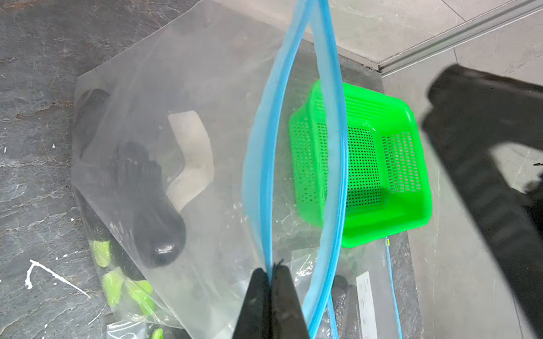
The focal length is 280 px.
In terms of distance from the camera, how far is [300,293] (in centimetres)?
48.1

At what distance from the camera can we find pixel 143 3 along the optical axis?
0.382 meters

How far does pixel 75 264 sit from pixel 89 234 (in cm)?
2.9

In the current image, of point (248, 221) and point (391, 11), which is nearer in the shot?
point (248, 221)

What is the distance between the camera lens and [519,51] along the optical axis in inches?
23.93

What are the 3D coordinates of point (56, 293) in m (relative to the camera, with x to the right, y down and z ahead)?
(-0.221, 0.117, 0.304)

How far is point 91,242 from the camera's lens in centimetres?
32.2

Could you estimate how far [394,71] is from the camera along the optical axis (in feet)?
2.688

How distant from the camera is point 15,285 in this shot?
28.5cm

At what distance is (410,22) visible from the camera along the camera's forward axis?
2.074 ft

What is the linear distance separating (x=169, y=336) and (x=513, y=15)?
879 mm

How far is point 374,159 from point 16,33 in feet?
2.239

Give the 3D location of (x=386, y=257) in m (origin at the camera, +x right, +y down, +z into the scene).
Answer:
(0.262, 0.182, 0.667)

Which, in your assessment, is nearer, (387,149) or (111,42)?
(111,42)

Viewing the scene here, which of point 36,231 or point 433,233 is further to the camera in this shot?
point 433,233

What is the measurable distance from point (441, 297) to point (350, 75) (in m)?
0.592

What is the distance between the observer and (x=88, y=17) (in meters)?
0.338

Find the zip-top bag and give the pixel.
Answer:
(202, 86)

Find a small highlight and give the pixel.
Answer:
(164, 250)
